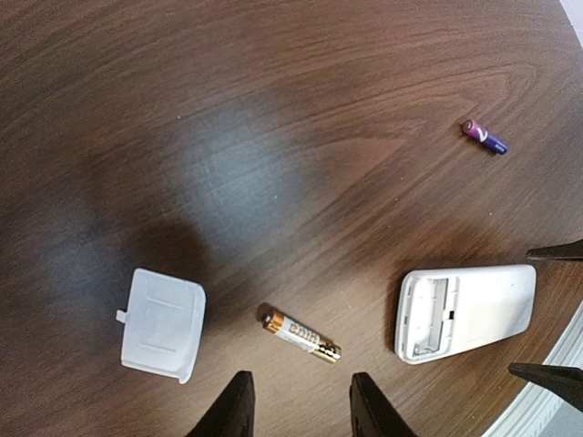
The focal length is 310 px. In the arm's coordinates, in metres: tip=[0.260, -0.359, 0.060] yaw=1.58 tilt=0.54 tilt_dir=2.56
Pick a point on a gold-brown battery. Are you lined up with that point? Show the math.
Gold-brown battery: pixel (276, 322)
Where the gripper would land: (268, 336)
Gap right in the image ≈ 0.002 m
Gap up in the image ≈ 0.009 m
Image right, in the arm's axes = (cos(yaw), sin(yaw)) = (cos(1.58), sin(1.58)) = (-0.009, 1.000)
Image up, in the arm's axes = (-sin(yaw), cos(yaw)) = (-1.000, -0.009)
Move = gap right × image right + gap up × image up = 0.002 × (-0.009, 1.000) + 0.009 × (-1.000, -0.009) = (-0.009, 0.002) m
Goal = tip + move = (0.260, -0.359) + (-0.009, 0.002) = (0.251, -0.357) m
Distance to move = √((-0.009)² + 0.002²) = 0.009 m
Lined up (within 0.02 m)? 0.009 < 0.02, so yes
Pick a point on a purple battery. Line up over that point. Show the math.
Purple battery: pixel (472, 129)
Where the gripper would land: (268, 336)
Gap right in the image ≈ 0.133 m
Gap up in the image ≈ 0.120 m
Image right, in the arm's axes = (cos(yaw), sin(yaw)) = (cos(1.58), sin(1.58)) = (-0.009, 1.000)
Image up, in the arm's axes = (-sin(yaw), cos(yaw)) = (-1.000, -0.009)
Move = gap right × image right + gap up × image up = 0.133 × (-0.009, 1.000) + 0.120 × (-1.000, -0.009) = (-0.121, 0.132) m
Goal = tip + move = (0.260, -0.359) + (-0.121, 0.132) = (0.139, -0.227) m
Distance to move = √((-0.121)² + 0.132²) = 0.179 m
Lined up before the move (within 0.02 m)? 0.179 ≥ 0.02, so no
